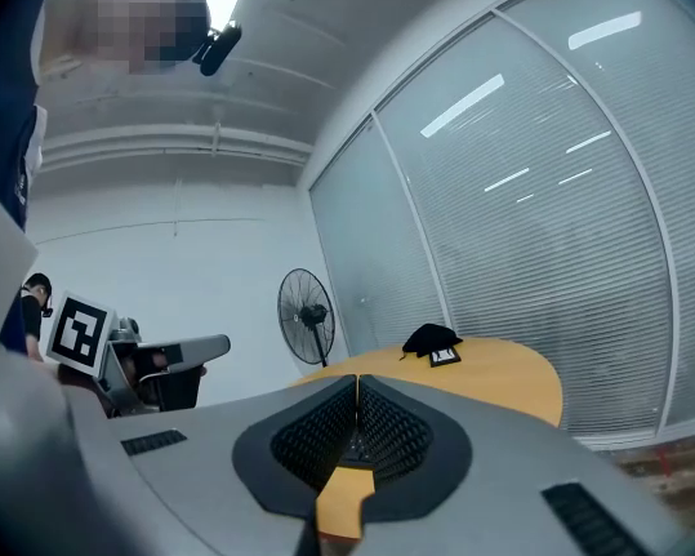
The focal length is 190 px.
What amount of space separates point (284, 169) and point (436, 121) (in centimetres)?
193.3

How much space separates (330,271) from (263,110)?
2.00m

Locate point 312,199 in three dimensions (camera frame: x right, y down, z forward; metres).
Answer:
(-0.380, -0.838, 1.991)

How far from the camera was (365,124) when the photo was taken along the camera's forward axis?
1279 mm

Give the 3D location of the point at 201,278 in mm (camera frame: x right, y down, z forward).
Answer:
(-1225, 2, 1452)

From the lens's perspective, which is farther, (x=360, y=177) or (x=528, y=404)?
(x=360, y=177)

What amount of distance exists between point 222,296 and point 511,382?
6.065 ft

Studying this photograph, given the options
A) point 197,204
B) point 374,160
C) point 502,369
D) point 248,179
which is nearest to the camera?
point 502,369

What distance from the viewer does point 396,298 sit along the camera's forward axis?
1.27m

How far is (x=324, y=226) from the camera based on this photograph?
1.87m

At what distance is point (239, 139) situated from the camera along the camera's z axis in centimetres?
147.8

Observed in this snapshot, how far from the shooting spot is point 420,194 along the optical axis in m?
1.03

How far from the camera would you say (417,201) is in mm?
1058

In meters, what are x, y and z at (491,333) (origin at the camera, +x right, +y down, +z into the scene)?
(0.711, 0.280, 0.799)

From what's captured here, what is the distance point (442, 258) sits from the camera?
97.9 centimetres

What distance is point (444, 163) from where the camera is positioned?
881 mm

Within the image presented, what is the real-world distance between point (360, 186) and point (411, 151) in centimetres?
49.2

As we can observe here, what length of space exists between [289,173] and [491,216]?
2285 millimetres

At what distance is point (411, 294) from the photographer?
46.01 inches

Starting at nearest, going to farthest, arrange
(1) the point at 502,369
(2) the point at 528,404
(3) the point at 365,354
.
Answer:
(2) the point at 528,404 < (1) the point at 502,369 < (3) the point at 365,354

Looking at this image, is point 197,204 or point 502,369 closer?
point 502,369

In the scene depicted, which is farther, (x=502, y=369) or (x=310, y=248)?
(x=310, y=248)

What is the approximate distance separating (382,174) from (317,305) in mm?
1107
